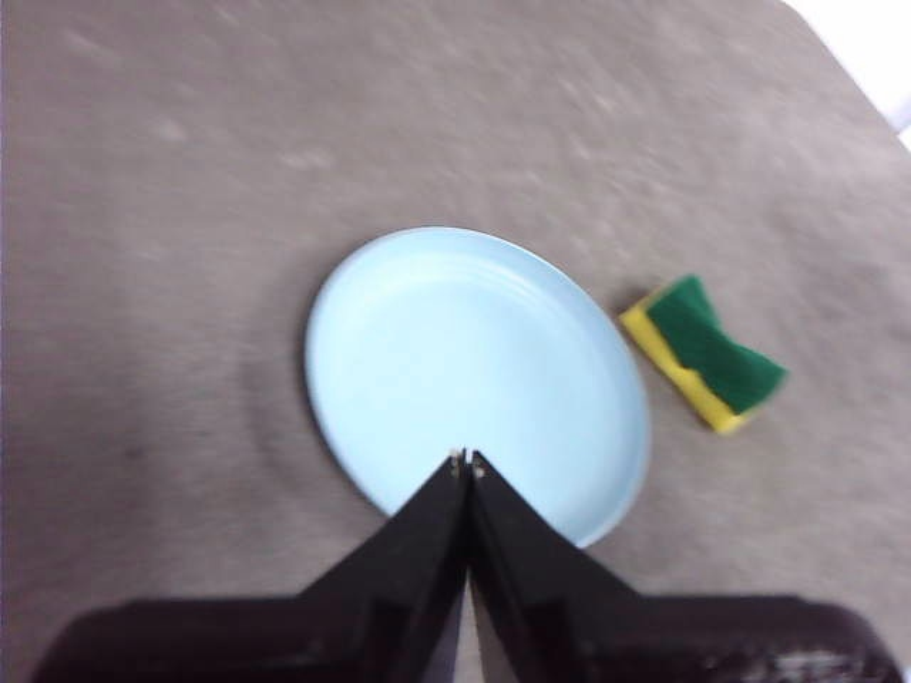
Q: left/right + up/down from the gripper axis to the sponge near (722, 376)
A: Move 0.172 m right and 0.102 m down.
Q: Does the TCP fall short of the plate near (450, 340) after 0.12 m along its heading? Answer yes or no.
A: Yes
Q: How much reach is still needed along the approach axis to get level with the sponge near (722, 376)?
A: Looks like 0.286 m.
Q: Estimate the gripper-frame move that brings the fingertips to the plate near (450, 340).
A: Go 0.009 m left, 0.059 m down and 0.239 m forward.
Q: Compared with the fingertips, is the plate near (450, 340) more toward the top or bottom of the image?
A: The plate near (450, 340) is closer to the top edge than the fingertips.
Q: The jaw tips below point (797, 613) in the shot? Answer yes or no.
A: No.
